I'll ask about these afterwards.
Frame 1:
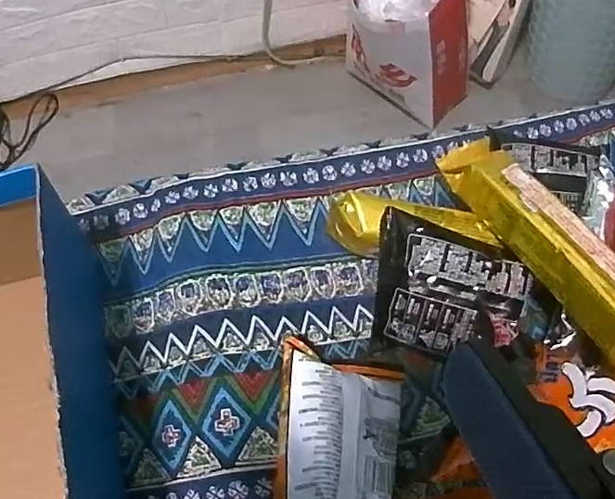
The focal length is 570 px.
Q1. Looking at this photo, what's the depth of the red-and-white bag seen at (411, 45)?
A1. 0.768 m

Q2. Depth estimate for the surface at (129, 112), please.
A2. 0.965 m

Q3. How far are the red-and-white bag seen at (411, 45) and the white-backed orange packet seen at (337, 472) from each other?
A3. 0.651 m

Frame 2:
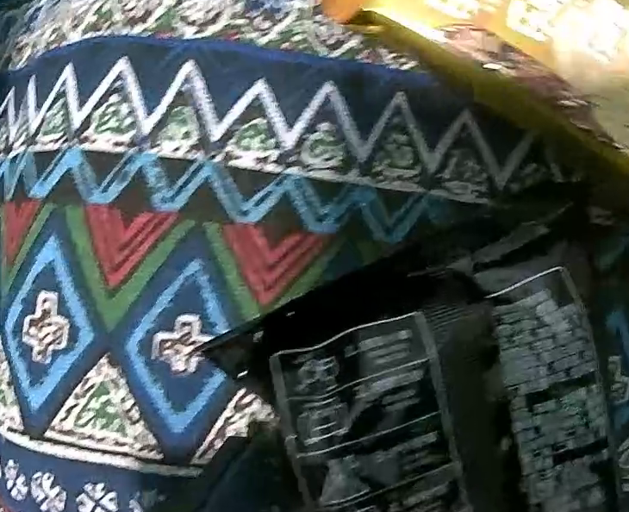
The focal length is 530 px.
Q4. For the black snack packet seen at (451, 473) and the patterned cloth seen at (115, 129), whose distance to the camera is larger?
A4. the patterned cloth

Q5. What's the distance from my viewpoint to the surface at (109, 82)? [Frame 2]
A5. 0.122 m

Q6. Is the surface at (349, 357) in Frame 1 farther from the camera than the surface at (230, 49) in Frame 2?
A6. yes

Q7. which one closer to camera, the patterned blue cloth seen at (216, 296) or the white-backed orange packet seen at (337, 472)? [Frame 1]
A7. the white-backed orange packet

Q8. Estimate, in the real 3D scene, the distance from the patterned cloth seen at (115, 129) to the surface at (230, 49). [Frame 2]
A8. 0.034 m

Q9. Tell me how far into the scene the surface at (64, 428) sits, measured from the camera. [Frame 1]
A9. 0.224 m

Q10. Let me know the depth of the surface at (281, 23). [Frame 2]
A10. 0.125 m

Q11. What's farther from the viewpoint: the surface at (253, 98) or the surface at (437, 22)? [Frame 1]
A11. the surface at (253, 98)

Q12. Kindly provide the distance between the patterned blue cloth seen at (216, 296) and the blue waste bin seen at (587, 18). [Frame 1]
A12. 0.792 m

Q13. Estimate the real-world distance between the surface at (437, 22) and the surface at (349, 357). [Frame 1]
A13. 0.567 m

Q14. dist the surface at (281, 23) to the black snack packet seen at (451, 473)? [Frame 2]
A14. 0.111 m

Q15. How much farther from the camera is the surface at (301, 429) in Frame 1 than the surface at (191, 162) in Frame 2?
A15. 0.166 m

